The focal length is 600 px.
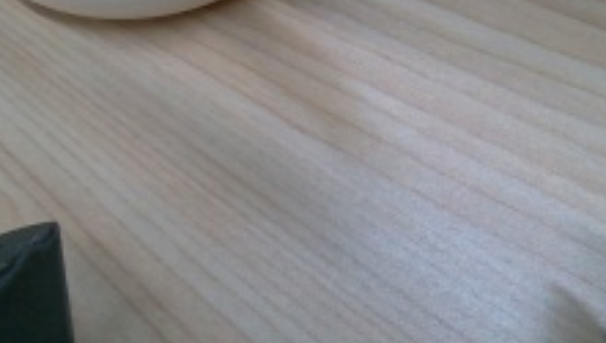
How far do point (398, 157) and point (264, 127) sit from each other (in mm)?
27

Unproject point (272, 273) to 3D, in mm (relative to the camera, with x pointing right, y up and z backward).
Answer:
(-5, -18, -103)

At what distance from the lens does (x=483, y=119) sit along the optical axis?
12.1 cm

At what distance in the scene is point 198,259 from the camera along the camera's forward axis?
0.104 metres

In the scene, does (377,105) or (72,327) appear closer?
(72,327)

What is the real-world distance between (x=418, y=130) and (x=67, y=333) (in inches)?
2.89

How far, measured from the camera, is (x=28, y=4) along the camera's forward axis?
0.439ft

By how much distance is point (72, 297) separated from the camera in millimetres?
99

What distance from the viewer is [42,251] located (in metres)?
0.074

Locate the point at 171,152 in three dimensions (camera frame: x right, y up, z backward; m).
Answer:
(-0.025, 0.004, -0.115)

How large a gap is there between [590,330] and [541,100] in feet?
0.156

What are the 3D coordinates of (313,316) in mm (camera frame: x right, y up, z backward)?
(2, -24, -99)

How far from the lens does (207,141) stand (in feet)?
0.381

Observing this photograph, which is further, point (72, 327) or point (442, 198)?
point (442, 198)

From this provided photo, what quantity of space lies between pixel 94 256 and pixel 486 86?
0.276ft

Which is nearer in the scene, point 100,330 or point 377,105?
point 100,330

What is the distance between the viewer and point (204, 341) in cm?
9.7

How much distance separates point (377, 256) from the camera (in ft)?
0.344

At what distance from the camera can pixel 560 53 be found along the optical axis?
13.0cm

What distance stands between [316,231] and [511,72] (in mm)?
56

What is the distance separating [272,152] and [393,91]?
0.029 meters
